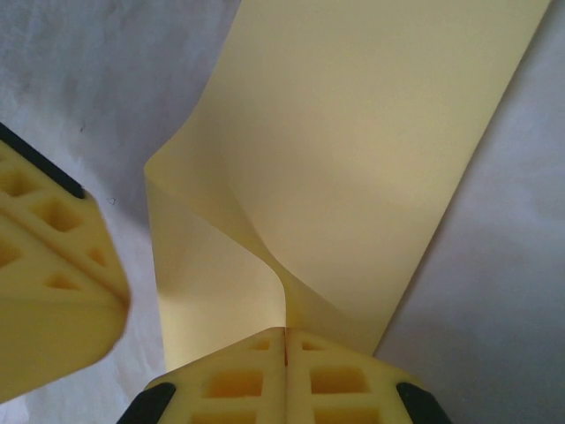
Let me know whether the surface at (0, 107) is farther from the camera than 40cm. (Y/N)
N
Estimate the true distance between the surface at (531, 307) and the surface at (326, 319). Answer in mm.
45mm
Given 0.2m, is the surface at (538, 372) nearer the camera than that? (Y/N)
Y
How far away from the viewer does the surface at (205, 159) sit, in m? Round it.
0.12m
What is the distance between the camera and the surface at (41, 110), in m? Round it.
0.23m
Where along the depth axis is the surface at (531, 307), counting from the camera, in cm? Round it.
7cm
